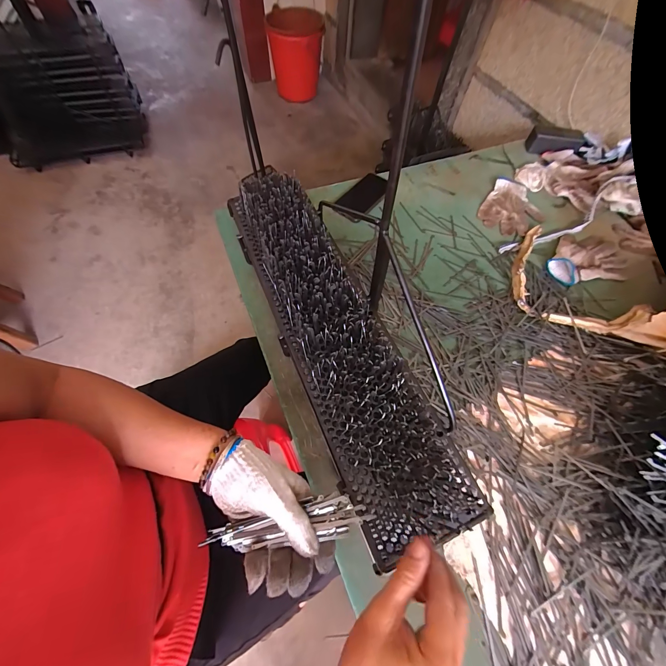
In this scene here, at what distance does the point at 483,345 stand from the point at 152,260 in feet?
4.683

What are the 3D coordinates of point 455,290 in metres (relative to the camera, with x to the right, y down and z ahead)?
(0.250, -0.087, 0.598)

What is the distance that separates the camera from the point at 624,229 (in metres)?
0.712

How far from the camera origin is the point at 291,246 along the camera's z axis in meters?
0.446

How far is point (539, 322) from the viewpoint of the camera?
564 millimetres

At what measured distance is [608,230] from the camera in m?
0.707

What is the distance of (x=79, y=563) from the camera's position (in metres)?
0.206

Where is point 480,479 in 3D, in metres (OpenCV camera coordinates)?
(0.216, 0.214, 0.430)

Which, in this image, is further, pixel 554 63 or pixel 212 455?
pixel 554 63

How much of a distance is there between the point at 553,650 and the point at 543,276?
60.0 cm

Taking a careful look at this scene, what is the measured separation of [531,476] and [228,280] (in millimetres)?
1256

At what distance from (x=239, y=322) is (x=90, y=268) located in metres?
0.842

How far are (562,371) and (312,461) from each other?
0.465m

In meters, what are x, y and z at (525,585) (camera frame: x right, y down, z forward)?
(0.246, 0.323, 0.376)

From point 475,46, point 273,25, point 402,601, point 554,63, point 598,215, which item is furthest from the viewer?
point 273,25

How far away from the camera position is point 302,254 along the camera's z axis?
0.443 m

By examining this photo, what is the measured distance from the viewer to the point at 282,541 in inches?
11.43

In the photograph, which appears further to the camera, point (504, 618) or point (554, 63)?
point (554, 63)

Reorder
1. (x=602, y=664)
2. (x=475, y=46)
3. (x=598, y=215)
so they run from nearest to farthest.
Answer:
(x=602, y=664), (x=598, y=215), (x=475, y=46)

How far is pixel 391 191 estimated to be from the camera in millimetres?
276

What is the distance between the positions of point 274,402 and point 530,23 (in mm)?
1470

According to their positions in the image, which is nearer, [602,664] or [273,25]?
[602,664]

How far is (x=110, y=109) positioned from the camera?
64.73 inches
